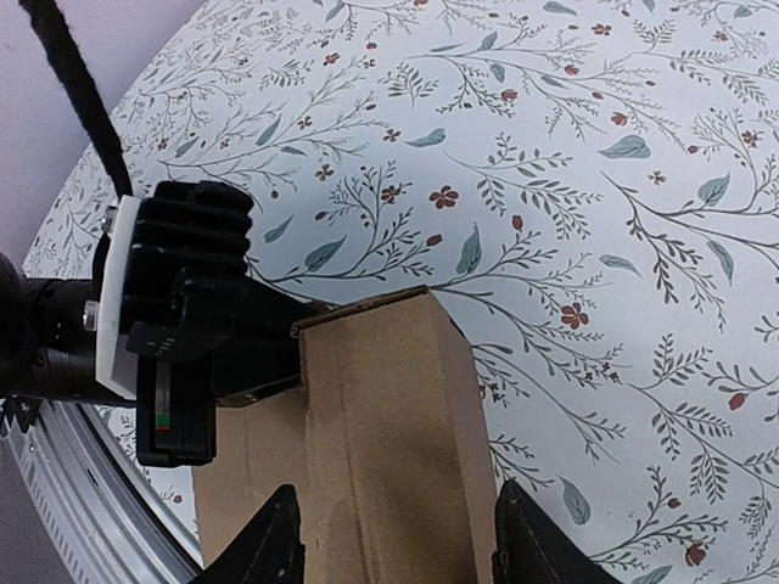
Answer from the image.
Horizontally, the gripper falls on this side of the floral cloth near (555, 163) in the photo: left
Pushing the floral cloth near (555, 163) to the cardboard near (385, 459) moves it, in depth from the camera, closer
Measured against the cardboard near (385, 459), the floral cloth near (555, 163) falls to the right in the image.
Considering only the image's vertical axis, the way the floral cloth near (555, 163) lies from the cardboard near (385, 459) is up.
